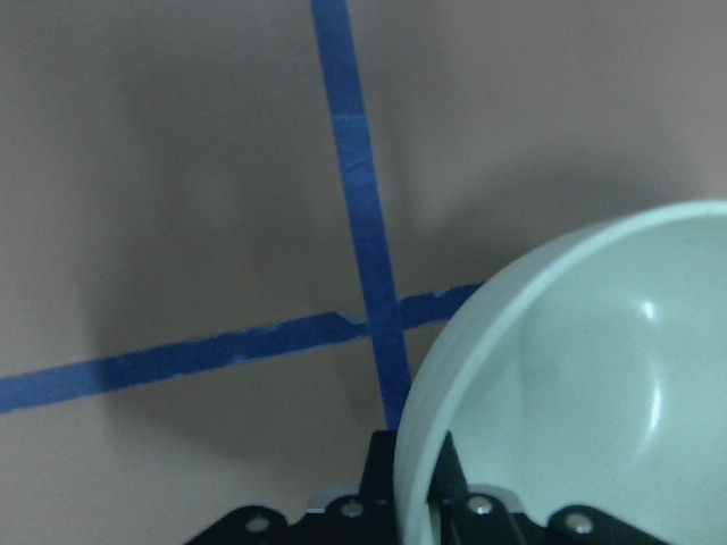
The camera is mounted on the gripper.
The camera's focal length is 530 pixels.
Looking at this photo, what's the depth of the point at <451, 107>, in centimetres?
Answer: Approx. 15.9 cm.
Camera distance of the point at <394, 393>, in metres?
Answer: Approx. 0.168 m.
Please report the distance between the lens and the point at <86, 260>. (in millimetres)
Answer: Approx. 147 mm.
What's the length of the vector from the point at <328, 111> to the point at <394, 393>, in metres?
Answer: Approx. 0.089 m.
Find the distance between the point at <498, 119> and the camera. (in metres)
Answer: Approx. 0.163 m.
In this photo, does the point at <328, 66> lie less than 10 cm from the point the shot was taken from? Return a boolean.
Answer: False
